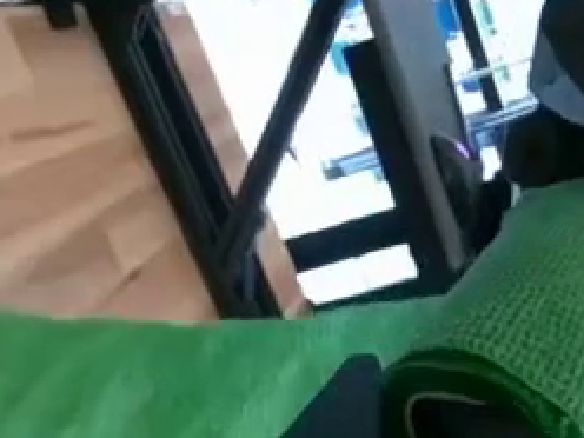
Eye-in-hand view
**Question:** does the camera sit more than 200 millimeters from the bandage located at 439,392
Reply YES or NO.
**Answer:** NO

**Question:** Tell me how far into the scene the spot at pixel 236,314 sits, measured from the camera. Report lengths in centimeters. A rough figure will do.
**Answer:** Maybe 62 centimeters.

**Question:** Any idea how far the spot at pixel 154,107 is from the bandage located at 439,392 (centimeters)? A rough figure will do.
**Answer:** 53 centimeters or so.

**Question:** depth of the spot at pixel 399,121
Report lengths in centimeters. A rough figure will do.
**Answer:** Estimated at 96 centimeters.

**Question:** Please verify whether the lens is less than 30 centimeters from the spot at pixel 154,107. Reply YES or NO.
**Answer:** NO

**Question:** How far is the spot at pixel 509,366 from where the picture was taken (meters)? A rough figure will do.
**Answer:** The camera is 0.09 meters from the spot at pixel 509,366.

